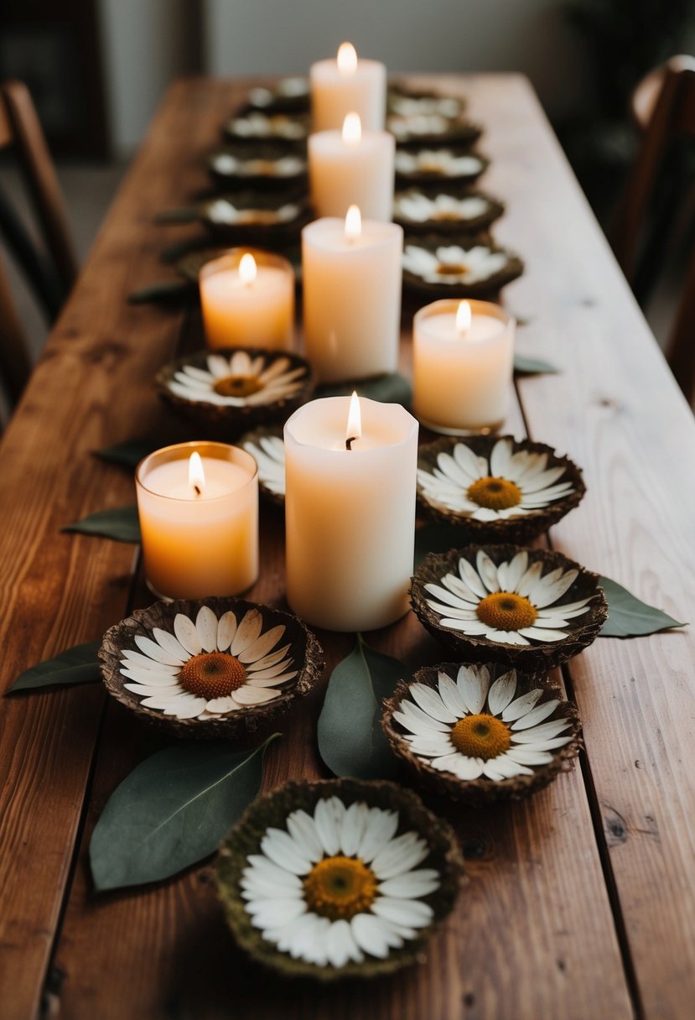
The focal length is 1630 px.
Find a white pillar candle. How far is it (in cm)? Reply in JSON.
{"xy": [350, 513], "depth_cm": 87.4}
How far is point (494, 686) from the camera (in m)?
0.825
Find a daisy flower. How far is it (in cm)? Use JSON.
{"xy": [339, 884], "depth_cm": 72.4}
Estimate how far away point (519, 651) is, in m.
0.837
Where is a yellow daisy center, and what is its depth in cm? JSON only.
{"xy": [339, 887], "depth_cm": 72.3}
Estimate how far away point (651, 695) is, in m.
0.863
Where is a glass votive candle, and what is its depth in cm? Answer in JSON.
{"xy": [199, 519], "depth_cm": 90.6}
